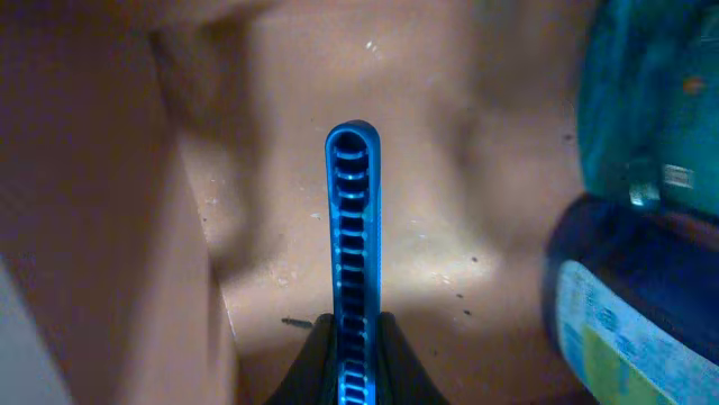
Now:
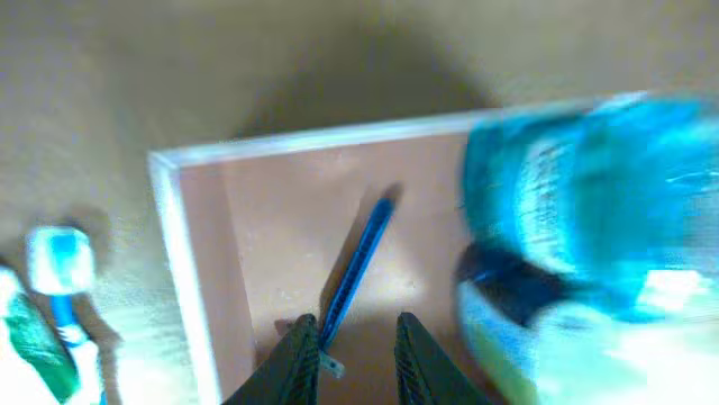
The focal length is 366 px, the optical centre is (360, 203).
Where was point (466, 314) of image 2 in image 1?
[574, 315]
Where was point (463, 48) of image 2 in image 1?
out of view
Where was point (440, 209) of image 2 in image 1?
[537, 140]
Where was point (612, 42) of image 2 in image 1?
out of view
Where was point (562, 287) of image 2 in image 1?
out of view
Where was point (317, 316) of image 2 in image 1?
[328, 308]
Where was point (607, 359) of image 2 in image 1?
out of view
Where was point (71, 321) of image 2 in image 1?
out of view
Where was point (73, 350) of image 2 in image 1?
out of view
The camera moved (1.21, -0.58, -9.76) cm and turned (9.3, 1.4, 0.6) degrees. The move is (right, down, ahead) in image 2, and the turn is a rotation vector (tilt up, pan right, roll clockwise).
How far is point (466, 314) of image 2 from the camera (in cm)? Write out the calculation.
In image 1: (574, 315)
Lens distortion: small
With the camera's turn undone = (574, 315) rotated by (-9.3, -1.4, -0.6) degrees = (577, 379)
Shift in x = 577 - 466 = 111 px
Pixels from centre = 577 - 360 = 217 px
Depth = (focal length * move right - pixels from centre * move ahead) / shift = (366 * 1.21 - 217 * (-9.76)) / 111 = (442.86 - (-2117.92)) / 111 = 2560.78 / 111 = 23.1 cm
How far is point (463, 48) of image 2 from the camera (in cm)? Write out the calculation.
In image 1: out of view, so can't triangulate
Depth by eye ~ 23.2 cm
